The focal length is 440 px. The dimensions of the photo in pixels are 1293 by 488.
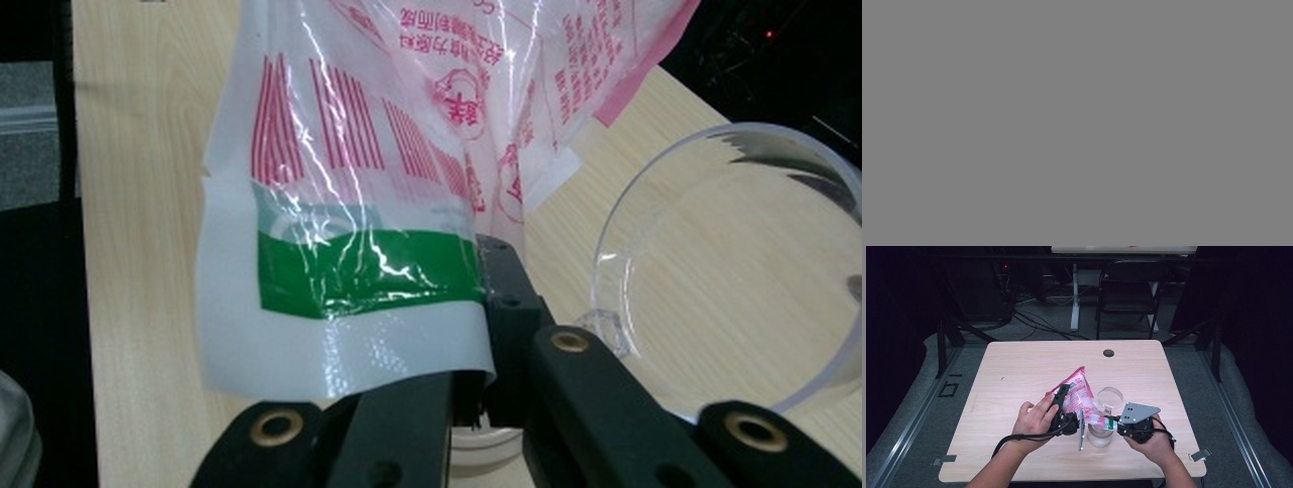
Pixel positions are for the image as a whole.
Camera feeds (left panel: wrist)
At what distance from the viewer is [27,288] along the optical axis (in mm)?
334

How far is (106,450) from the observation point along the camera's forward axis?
19.0 centimetres

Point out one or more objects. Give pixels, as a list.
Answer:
- green band [369,271]

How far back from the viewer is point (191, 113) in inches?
13.14

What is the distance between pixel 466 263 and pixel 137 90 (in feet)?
1.198

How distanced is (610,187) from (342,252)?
341 millimetres

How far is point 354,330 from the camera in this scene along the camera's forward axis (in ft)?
0.242

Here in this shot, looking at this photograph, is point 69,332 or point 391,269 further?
point 69,332

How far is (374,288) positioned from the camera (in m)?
0.077

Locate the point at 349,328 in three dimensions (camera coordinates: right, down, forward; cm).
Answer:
(-1.4, 1.4, 7.4)

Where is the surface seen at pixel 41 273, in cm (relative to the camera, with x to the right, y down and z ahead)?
(-30.4, 2.4, 34.3)

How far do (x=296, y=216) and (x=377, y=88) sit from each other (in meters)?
0.033

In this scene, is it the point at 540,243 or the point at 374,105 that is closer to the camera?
the point at 374,105

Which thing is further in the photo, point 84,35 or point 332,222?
point 84,35

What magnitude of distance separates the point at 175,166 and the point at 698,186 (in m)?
0.305

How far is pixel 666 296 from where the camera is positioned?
307mm

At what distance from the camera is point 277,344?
0.238 ft

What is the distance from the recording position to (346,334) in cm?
7.3
